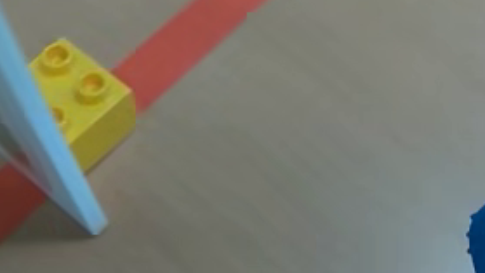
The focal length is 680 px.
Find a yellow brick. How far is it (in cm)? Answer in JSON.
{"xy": [91, 103], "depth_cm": 20.9}
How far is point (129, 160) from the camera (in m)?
0.224
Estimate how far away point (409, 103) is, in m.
0.228
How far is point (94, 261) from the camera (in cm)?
21.1
